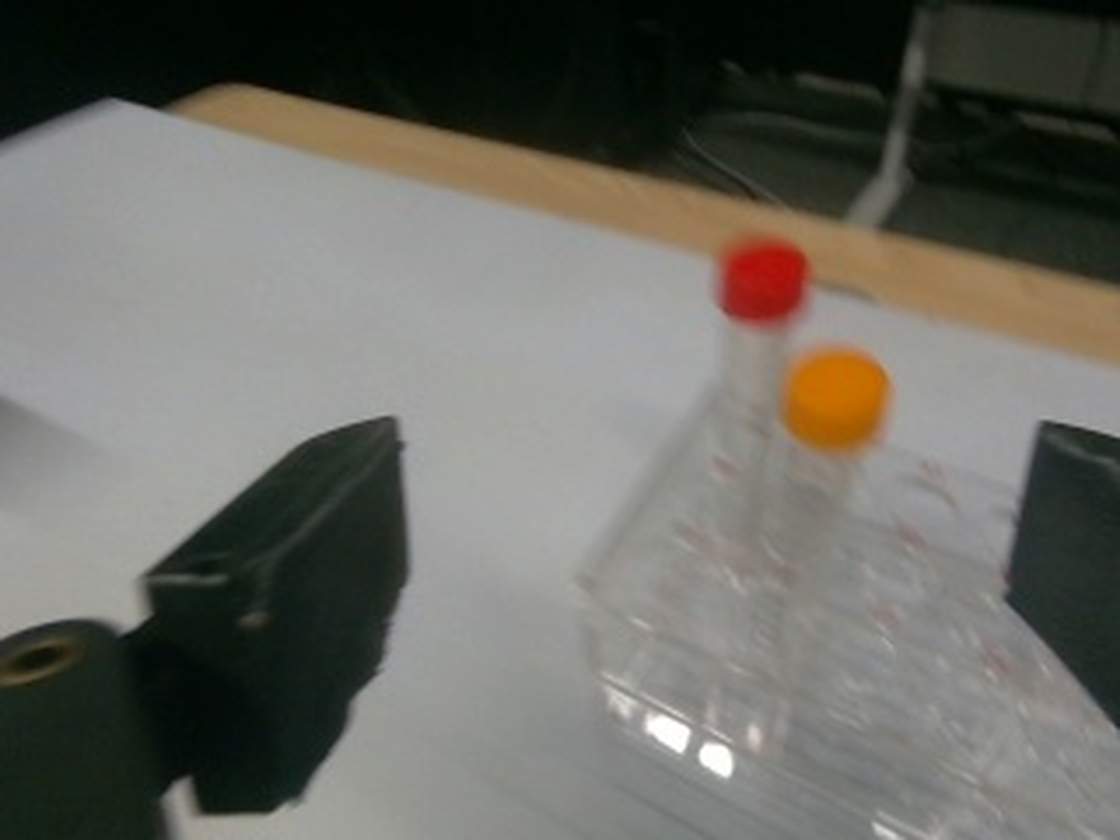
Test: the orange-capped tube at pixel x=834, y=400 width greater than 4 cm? no
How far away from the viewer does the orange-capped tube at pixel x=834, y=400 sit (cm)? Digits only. 14.6
